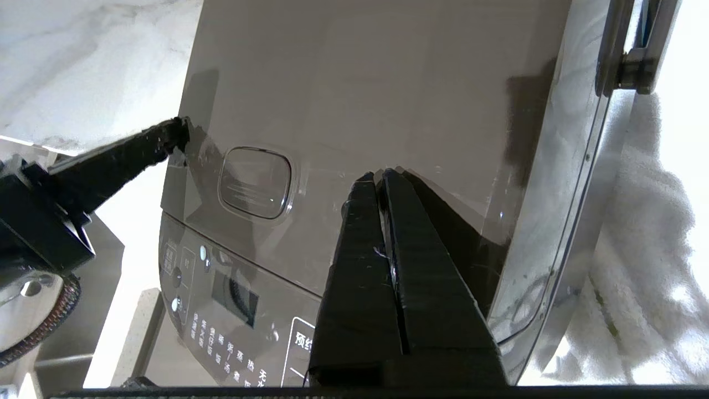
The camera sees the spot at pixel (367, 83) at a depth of seven inches.
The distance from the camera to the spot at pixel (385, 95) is six inches.
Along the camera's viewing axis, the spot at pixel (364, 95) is seven inches out.
